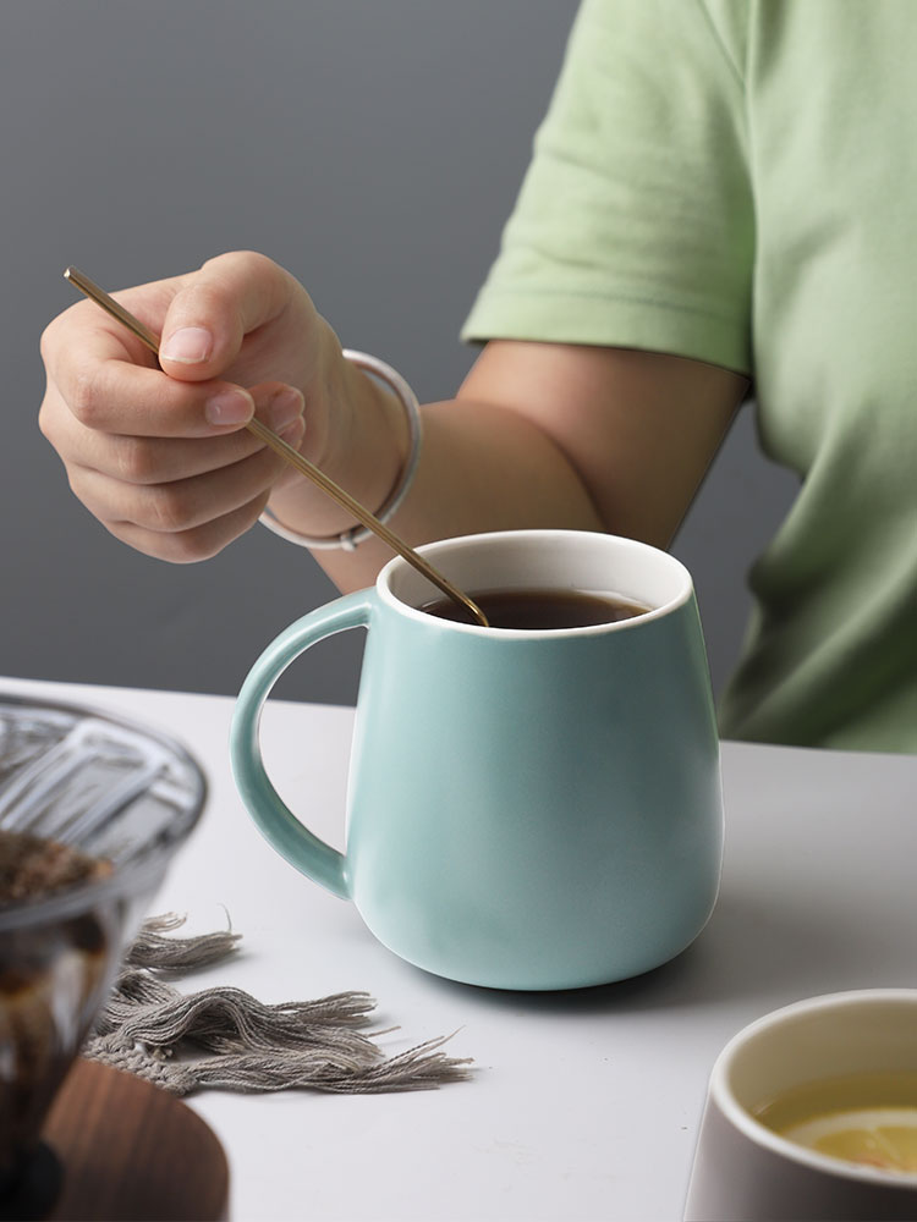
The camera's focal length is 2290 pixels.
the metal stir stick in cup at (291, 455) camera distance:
23.4 in
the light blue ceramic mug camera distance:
21.4 in
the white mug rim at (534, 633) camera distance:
21.3 in
